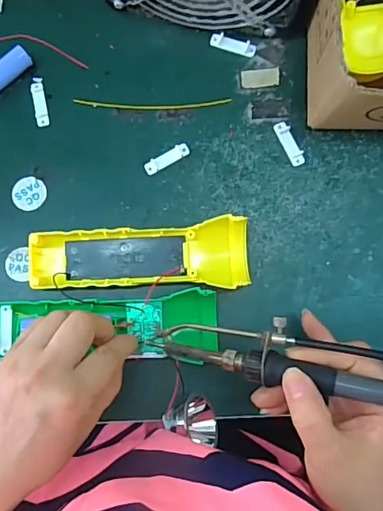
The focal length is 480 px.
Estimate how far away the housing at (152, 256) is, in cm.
36.7
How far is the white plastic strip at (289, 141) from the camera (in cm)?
37.9
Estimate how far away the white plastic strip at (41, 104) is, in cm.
39.6
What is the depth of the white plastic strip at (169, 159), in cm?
38.6
